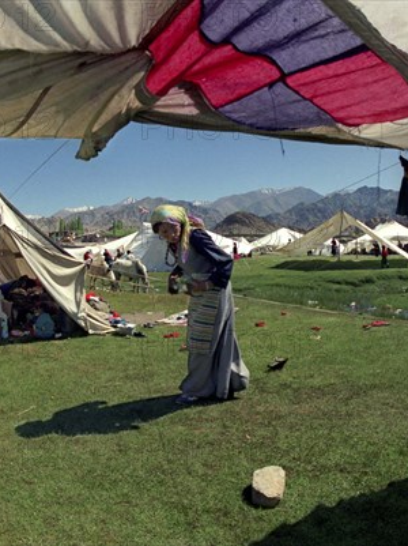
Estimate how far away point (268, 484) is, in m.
3.85
